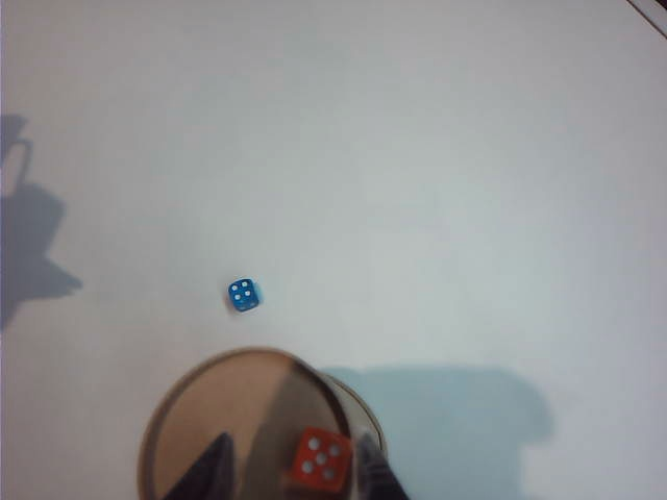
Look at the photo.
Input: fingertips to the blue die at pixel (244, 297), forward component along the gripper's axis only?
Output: 11.1 centimetres
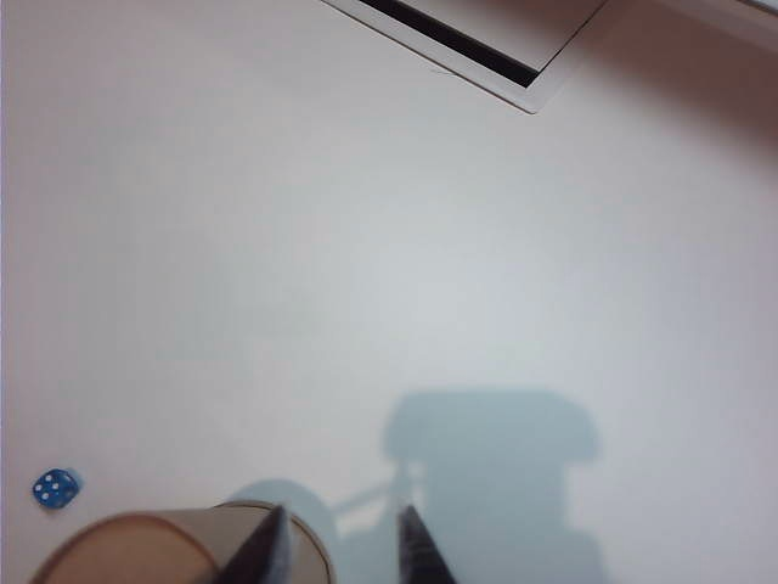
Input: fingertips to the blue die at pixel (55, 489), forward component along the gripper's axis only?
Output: 8.2 centimetres
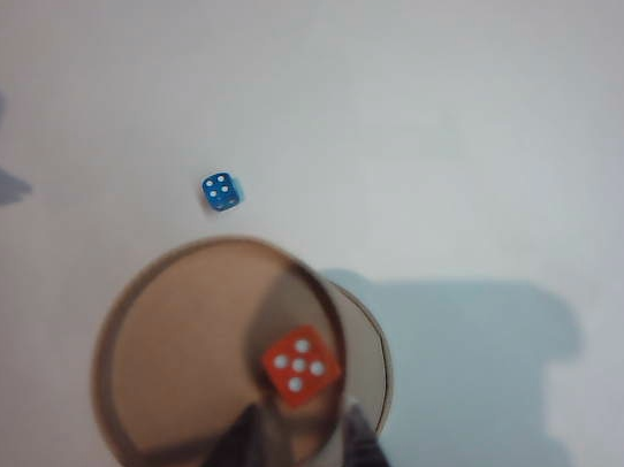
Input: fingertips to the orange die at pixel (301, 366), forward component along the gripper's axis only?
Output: 0.8 centimetres
